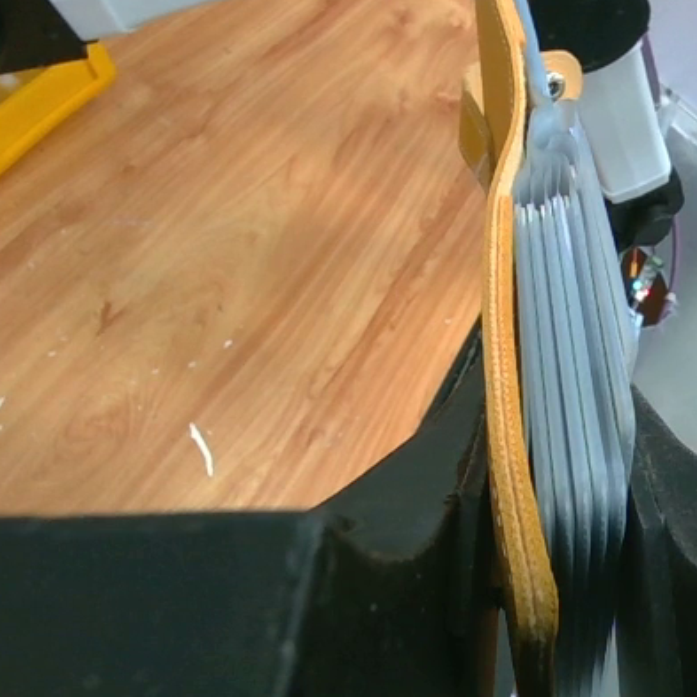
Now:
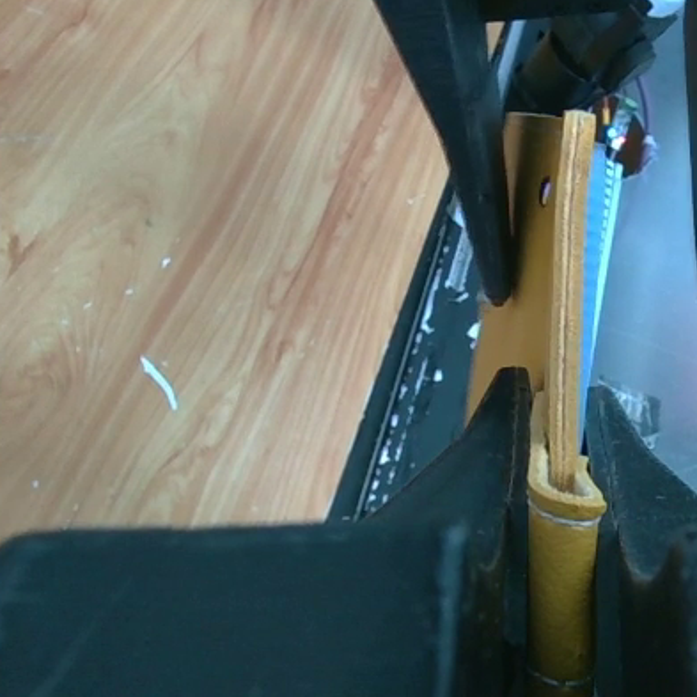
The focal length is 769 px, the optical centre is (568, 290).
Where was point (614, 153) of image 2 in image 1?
[636, 303]
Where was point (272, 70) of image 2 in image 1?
[347, 192]
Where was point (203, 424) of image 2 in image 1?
[232, 493]
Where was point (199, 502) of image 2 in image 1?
hidden
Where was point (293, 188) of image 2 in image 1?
[347, 296]
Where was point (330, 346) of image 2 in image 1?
[356, 440]
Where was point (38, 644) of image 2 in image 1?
on the gripper
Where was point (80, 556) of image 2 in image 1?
on the gripper
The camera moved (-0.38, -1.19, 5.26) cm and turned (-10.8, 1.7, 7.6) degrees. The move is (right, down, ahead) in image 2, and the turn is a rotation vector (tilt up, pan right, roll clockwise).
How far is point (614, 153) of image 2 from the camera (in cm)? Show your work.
Match in image 1: (636, 303)
Lens distortion: small
Corrected for the turn = (636, 303) rotated by (10.8, -1.7, -7.6) degrees = (605, 149)
Parallax in x = 605 - 614 = -9 px, too small to triangulate
Depth ≈ 66.0 cm
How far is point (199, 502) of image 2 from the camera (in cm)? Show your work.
Match in image 1: hidden, so can't triangulate
Depth ≈ 40.0 cm
